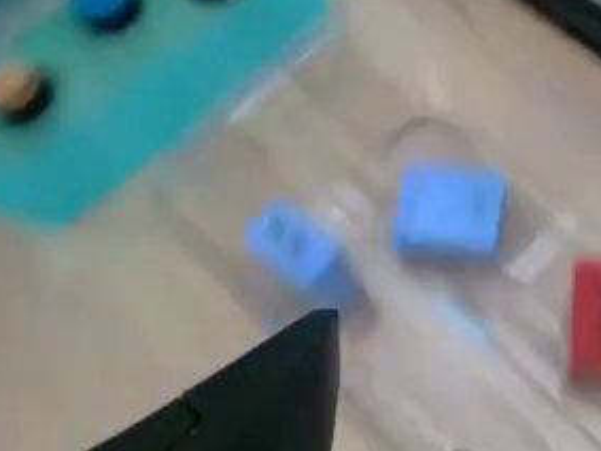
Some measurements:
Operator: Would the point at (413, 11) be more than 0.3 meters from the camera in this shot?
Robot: Yes
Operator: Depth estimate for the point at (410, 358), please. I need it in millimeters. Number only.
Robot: 358
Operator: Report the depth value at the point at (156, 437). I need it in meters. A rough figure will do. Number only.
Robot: 0.07
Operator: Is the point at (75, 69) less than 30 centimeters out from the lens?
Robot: No
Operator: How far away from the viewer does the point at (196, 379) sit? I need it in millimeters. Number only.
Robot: 389
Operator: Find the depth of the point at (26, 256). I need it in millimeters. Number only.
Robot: 455
